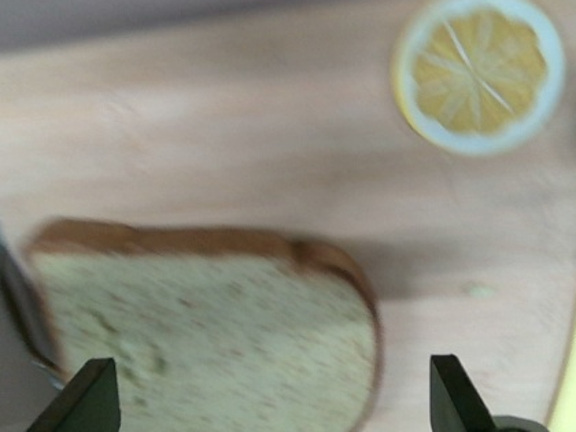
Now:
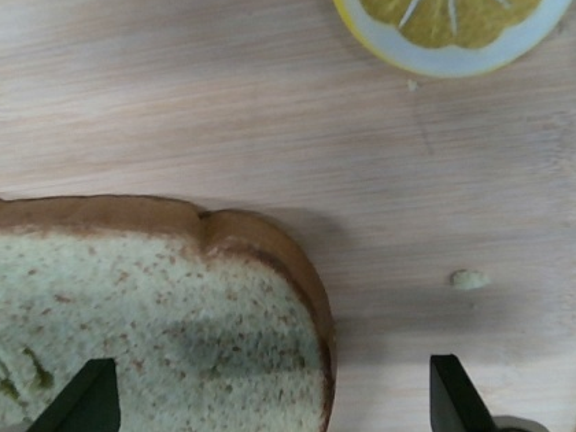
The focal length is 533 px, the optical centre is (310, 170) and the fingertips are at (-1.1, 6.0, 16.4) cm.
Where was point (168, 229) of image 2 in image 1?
[272, 253]
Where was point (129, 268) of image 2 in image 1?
[241, 280]
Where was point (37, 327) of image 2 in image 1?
[163, 325]
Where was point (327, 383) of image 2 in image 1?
[377, 366]
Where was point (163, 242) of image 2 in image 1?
[269, 262]
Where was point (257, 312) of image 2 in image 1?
[332, 313]
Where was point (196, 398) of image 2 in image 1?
[278, 379]
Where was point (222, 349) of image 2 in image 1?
[303, 340]
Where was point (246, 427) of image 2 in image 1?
[313, 401]
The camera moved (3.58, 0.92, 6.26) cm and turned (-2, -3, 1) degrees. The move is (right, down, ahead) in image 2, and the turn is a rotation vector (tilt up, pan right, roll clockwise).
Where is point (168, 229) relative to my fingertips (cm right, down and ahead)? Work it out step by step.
Match in image 1: (272, 253)
Lens distortion: small
Without the rotation = (272, 253) rotated by (2, 3, -1) degrees = (301, 234)
Disparity in x = 301 − 168 = 133 px
Pixels from centre = 301 − 310 = -9 px
Depth = (focal length × move right − pixels from centre × move ahead) ÷ disparity = (533 × 3.58 − (-9) × 6.26) ÷ 133 = (1908.14 − (-56.34)) ÷ 133 = 1964.48 ÷ 133 = 14.8 cm
Right of the camera = (x − centre x) × depth ÷ focal length = (168 − 310) × 14.8 ÷ 533 = -3.9 cm
Down from the camera = (y − centre y) × depth ÷ focal length = (229 − 170) × 14.8 ÷ 533 = 1.6 cm
From the fingertips = (right, down, depth) − fingertips = (-3.9, 1.6, 14.8) − (-1.1, 6.0, 16.4) = (-2.8, -4.4, -1.6) cm
Would the fingertips close on that exact spot? no
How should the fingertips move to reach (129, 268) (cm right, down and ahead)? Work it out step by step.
Match in image 1: (241, 280)
Lens distortion: small
Without the rotation = (241, 280) rotated by (2, 3, -1) degrees = (271, 261)
Disparity in x = 271 − 129 = 142 px
Pixels from centre = 271 − 310 = -39 px
Depth = (focal length × move right − pixels from centre × move ahead) ÷ disparity = (533 × 3.58 − (-39) × 6.26) ÷ 142 = (1908.14 − (-244.14)) ÷ 142 = 2152.28 ÷ 142 = 15.2 cm
Right of the camera = (x − centre x) × depth ÷ focal length = (129 − 310) × 15.2 ÷ 533 = -5.2 cm
Down from the camera = (y − centre y) × depth ÷ focal length = (268 − 170) × 15.2 ÷ 533 = 2.8 cm
From the fingertips = (right, down, depth) − fingertips = (-5.2, 2.8, 15.2) − (-1.1, 6.0, 16.4) = (-4.1, -3.2, -1.2) cm
Would the fingertips close on that exact spot? no
